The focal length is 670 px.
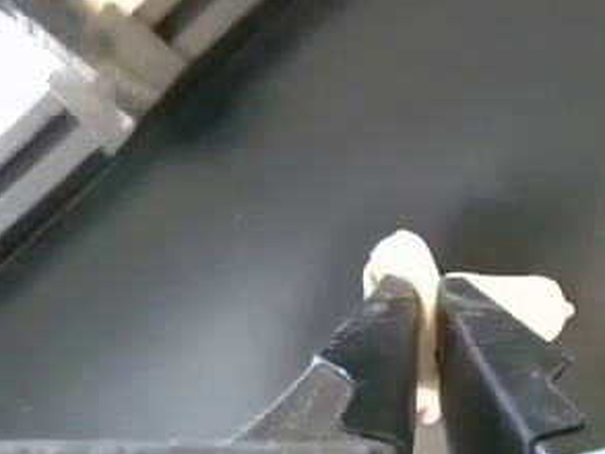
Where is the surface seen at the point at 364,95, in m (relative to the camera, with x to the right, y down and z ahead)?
(0.015, -0.031, 0.154)

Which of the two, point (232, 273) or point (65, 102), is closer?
point (65, 102)

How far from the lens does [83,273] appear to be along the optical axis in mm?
177

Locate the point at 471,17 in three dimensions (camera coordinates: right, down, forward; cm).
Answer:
(3.8, -4.7, 14.6)

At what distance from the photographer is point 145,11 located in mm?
144

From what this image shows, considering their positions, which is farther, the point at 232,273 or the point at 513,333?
the point at 232,273

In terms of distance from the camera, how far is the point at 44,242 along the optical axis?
0.589 ft

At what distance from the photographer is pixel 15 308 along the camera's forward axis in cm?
18.4

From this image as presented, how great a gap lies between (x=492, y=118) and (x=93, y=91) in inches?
3.33

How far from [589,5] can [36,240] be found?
14.6 cm

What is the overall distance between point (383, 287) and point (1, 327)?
0.13m

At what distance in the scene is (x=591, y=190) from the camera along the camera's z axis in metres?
0.14

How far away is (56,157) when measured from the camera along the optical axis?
152 millimetres

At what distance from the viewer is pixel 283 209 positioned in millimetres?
160

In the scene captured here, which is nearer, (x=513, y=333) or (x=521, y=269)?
(x=513, y=333)

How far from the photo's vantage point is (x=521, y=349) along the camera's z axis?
0.249 ft

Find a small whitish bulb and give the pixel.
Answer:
(525, 300)
